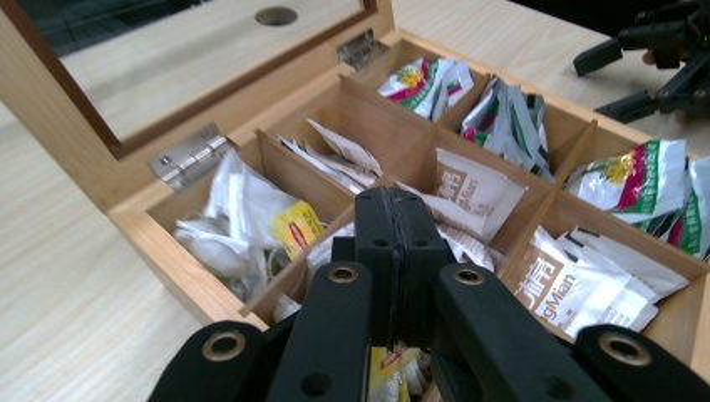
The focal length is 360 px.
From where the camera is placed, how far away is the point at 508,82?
0.237 metres

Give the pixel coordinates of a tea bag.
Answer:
[385,367]

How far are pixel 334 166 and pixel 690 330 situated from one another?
17.9 cm

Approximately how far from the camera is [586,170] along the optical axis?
215 mm

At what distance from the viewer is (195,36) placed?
39.2cm

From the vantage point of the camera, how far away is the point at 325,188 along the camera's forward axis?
0.182 metres

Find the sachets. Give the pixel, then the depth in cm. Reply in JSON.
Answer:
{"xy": [468, 190], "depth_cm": 20.2}

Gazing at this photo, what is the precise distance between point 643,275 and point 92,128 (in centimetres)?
25.7

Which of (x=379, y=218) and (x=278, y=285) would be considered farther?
(x=278, y=285)

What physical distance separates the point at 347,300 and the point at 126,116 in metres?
0.324

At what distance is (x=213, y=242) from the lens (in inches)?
5.96

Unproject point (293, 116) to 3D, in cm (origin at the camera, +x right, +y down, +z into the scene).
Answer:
(-3.5, -4.9, 21.0)

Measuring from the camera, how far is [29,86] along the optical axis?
132mm

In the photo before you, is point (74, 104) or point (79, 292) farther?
point (79, 292)

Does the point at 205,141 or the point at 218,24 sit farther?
the point at 218,24

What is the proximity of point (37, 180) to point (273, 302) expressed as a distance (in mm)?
237

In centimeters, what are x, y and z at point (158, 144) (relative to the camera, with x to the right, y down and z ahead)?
(-9.2, -2.6, 17.0)

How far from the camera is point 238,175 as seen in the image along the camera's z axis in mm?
180

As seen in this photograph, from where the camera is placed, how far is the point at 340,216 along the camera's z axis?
6.47 inches
